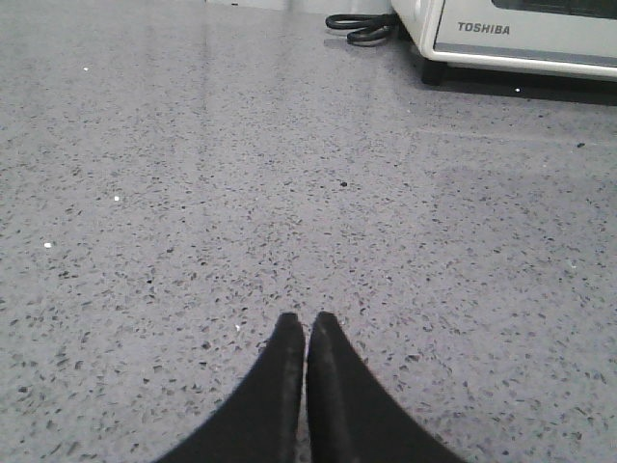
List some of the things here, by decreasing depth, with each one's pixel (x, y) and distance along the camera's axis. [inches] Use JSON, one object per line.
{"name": "black power cord", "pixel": [365, 27], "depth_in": 20.9}
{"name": "white toaster oven", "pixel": [571, 38], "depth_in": 14.5}

